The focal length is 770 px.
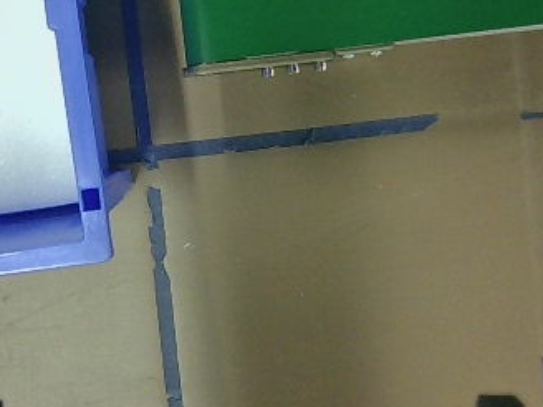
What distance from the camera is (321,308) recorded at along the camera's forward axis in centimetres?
49.9

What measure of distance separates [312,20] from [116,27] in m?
0.133

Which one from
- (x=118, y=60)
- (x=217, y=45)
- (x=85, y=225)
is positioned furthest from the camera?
(x=118, y=60)

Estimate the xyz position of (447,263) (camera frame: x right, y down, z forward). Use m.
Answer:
(0.109, 0.037, 0.502)

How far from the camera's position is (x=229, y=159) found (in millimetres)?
484

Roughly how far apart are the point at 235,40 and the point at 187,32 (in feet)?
0.088

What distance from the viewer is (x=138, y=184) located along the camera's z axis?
0.481 m

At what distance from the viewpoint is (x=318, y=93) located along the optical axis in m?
0.483

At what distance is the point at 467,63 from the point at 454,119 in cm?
3.6

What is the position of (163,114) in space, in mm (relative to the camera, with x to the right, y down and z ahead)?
(-68, -56, 477)

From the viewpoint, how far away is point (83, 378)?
1.615ft

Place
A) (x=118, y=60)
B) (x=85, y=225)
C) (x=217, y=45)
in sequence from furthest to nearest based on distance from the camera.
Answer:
(x=118, y=60)
(x=217, y=45)
(x=85, y=225)

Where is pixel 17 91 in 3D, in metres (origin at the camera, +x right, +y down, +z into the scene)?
(-0.151, -0.066, 0.440)

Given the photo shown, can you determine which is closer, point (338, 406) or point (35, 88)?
point (35, 88)

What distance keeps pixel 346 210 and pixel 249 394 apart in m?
0.133

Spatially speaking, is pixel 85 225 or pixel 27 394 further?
pixel 27 394

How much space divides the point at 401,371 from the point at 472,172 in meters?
0.133

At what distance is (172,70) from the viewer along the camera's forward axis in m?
0.474

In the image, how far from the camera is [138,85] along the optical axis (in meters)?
0.474

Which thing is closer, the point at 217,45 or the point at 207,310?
the point at 217,45

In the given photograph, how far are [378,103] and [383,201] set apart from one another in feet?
0.201

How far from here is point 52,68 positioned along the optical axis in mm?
440

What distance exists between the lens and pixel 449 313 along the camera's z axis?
50.6cm
